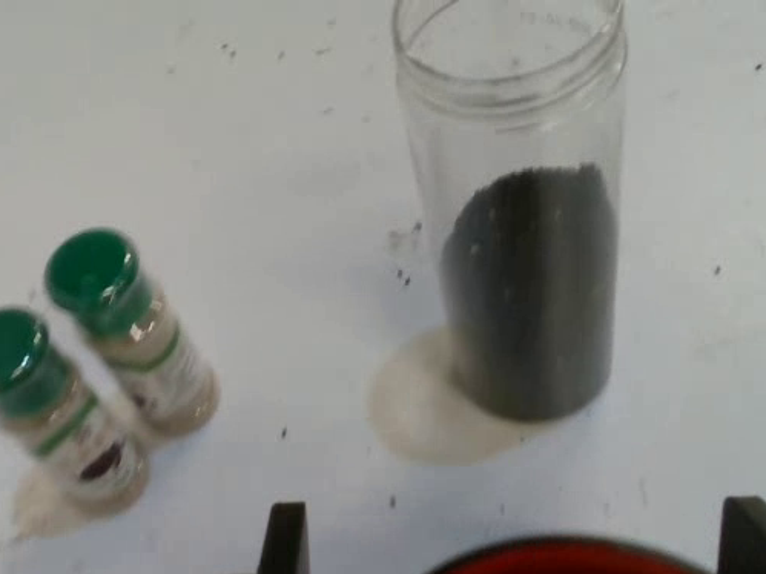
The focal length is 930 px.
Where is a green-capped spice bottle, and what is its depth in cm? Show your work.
Pixel: (99, 283)
Endpoints: (102, 357), (169, 305)
Size in pixels = √((169 - 102)² + (357 - 305)²) = 85 px
True size ≈ 3.4 cm
Depth = focal length · true size / size in pixels = 930 · 3.4 / 85 = 37.2 cm
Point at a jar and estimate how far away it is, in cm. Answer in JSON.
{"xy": [508, 83], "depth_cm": 24.1}
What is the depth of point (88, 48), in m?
0.604
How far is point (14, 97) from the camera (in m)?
0.595
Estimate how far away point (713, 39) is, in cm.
47.8
